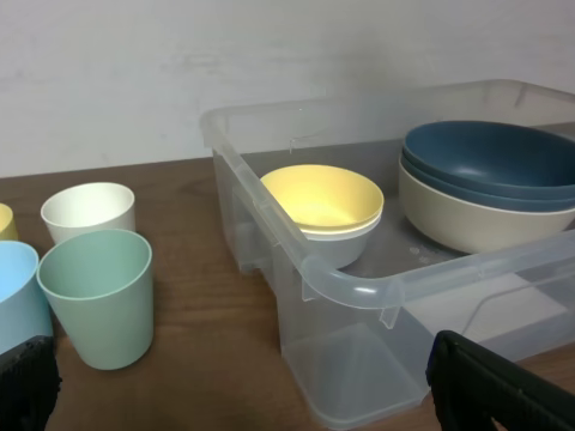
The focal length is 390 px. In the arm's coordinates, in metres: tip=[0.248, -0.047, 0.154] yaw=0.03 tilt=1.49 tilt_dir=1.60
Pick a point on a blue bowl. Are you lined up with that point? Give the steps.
Blue bowl: at (508, 161)
Where the gripper would land if lowered vertically: below the image
Offset right in the image ~ 0.296 m
Offset up in the image ~ 0.324 m
Image right, in the arm's axes = (cos(yaw), sin(yaw)) = (cos(0.03), sin(0.03)) = (1.000, 0.030)
Image up, in the arm's axes = (-sin(yaw), cos(yaw)) = (-0.030, 1.000)
Move = offset right * image right + offset up * image up = 0.296 * (1.000, 0.030) + 0.324 * (-0.030, 1.000) = (0.286, 0.333) m
Target = tip + move = (0.248, -0.047) + (0.286, 0.333) = (0.534, 0.286) m
Distance to move = sqrt(0.286**2 + 0.333**2) = 0.439 m
Lined up (within 0.02 m)? 0.439 >= 0.02, so no
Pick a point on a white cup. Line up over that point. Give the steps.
White cup: at (92, 207)
Where the gripper would land if lowered vertically: below the image
Offset right in the image ~ -0.133 m
Offset up in the image ~ 0.253 m
Image right, in the arm's axes = (cos(yaw), sin(yaw)) = (cos(0.03), sin(0.03)) = (1.000, 0.030)
Image up, in the arm's axes = (-sin(yaw), cos(yaw)) = (-0.030, 1.000)
Move = offset right * image right + offset up * image up = -0.133 * (1.000, 0.030) + 0.253 * (-0.030, 1.000) = (-0.141, 0.249) m
Target = tip + move = (0.248, -0.047) + (-0.141, 0.249) = (0.107, 0.202) m
Distance to move = sqrt((-0.141)**2 + 0.249**2) = 0.286 m
Already lined up (within 0.02 m)? 0.286 >= 0.02, so no
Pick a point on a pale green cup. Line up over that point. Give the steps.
Pale green cup: at (95, 269)
Where the gripper would land if lowered vertically: below the image
Offset right in the image ~ -0.111 m
Offset up in the image ~ 0.177 m
Image right, in the arm's axes = (cos(yaw), sin(yaw)) = (cos(0.03), sin(0.03)) = (1.000, 0.030)
Image up, in the arm's axes = (-sin(yaw), cos(yaw)) = (-0.030, 1.000)
Move = offset right * image right + offset up * image up = -0.111 * (1.000, 0.030) + 0.177 * (-0.030, 1.000) = (-0.116, 0.174) m
Target = tip + move = (0.248, -0.047) + (-0.116, 0.174) = (0.132, 0.127) m
Distance to move = sqrt((-0.116)**2 + 0.174**2) = 0.209 m
Already lined up (within 0.02 m)? 0.209 >= 0.02, so no
